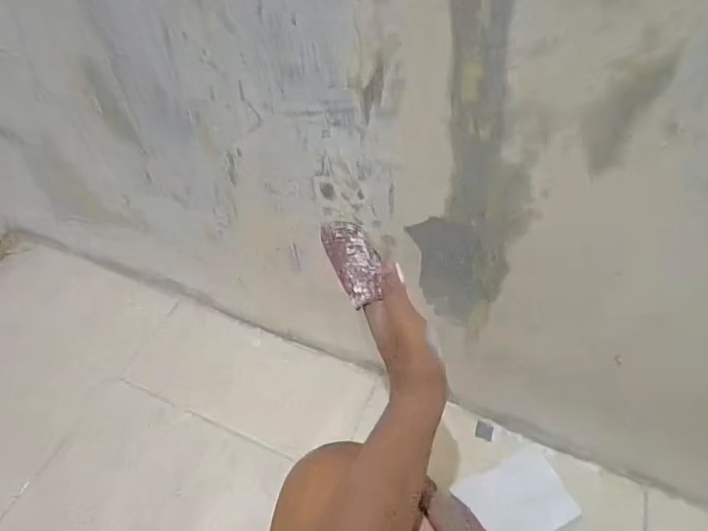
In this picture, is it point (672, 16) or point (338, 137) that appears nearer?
point (672, 16)

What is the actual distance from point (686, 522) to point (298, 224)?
2.097ft

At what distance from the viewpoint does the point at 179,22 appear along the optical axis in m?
0.39

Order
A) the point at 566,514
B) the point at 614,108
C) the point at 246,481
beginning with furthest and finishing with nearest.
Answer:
1. the point at 246,481
2. the point at 566,514
3. the point at 614,108

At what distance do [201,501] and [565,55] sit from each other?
0.77 metres

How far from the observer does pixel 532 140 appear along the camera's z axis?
13.01 inches

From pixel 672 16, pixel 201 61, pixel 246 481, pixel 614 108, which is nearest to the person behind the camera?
pixel 672 16

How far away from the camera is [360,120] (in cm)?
38.0

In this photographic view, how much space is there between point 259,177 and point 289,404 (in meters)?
0.41

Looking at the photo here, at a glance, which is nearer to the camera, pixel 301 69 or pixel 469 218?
pixel 301 69

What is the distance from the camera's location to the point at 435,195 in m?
0.41

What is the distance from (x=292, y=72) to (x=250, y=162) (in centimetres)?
13.6

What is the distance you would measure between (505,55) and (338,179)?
0.643ft

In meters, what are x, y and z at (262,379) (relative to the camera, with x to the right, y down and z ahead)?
(-0.156, 0.195, 0.758)

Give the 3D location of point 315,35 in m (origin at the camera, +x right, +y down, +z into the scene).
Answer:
(-0.030, -0.178, 0.342)

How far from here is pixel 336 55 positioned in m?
0.35

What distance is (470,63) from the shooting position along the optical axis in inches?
12.12

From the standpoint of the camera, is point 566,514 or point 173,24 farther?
point 566,514

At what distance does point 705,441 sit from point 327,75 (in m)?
0.71

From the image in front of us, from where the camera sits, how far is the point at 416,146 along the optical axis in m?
0.38

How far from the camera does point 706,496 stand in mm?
599

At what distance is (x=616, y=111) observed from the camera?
291 millimetres

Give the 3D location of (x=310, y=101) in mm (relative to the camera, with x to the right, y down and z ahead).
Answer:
(-38, -144, 389)
